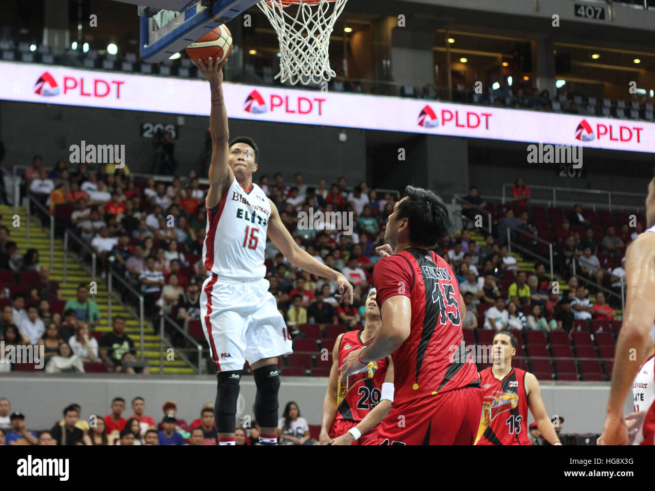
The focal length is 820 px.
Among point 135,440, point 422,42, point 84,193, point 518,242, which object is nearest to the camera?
point 135,440

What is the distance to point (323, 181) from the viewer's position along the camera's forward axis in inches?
698

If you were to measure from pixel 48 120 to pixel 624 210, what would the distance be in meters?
15.6

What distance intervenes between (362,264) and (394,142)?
28.1 feet

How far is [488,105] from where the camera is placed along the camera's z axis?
62.9 feet

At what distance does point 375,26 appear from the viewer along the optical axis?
863 inches

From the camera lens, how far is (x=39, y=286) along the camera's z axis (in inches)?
466

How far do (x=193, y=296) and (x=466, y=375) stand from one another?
8664mm

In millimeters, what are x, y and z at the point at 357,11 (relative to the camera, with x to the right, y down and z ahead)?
(776, -6094, 21424)

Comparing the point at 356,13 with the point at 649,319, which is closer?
the point at 649,319

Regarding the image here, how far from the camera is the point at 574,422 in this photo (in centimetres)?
1377

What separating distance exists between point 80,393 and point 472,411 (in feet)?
26.3

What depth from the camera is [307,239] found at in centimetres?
1526

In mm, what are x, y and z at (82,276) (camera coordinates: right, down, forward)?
(-4035, 512, 13536)

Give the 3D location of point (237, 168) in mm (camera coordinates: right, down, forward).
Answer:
(-614, -528, 5615)

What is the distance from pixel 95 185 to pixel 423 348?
1235 cm

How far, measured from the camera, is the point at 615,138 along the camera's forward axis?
19754mm

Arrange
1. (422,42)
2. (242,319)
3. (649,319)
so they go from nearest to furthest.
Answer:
(649,319)
(242,319)
(422,42)

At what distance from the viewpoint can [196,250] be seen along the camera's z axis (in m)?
14.3

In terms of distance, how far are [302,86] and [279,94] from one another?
65 centimetres

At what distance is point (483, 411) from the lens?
6.99 meters

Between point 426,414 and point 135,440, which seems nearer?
point 426,414

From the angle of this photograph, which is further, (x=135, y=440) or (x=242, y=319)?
(x=135, y=440)
